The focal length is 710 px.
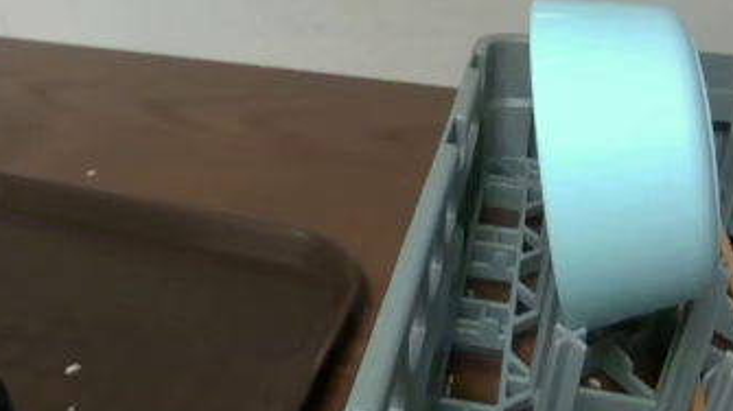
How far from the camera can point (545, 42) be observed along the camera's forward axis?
0.212 m

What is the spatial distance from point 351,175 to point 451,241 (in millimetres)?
192

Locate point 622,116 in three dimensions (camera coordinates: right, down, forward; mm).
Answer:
(73, -25, 199)

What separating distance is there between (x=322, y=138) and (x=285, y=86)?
0.103 metres

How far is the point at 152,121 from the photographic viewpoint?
563 mm

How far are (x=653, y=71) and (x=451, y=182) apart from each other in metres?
0.114

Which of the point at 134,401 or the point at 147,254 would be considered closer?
the point at 134,401

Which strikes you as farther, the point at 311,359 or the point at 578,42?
the point at 311,359

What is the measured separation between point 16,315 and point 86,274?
41 millimetres

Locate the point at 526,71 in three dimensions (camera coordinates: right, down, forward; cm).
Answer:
(10.3, -8.6, 44.9)

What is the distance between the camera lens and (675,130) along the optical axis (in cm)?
19.8

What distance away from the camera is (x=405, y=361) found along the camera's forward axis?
22.4 cm

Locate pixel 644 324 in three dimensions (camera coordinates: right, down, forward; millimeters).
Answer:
(134, 57, 339)

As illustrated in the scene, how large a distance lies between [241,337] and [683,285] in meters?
0.215

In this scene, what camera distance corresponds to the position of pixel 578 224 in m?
0.200

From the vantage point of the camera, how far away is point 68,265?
0.400 m

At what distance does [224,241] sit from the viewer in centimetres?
41.9

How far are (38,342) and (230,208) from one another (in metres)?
0.144

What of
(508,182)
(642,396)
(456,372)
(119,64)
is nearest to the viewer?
(642,396)

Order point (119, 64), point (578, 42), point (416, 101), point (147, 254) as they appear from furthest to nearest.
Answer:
point (119, 64) > point (416, 101) > point (147, 254) > point (578, 42)

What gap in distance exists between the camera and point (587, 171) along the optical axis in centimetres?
19.8

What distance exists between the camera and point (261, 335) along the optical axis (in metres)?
0.354

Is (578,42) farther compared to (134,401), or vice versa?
(134,401)
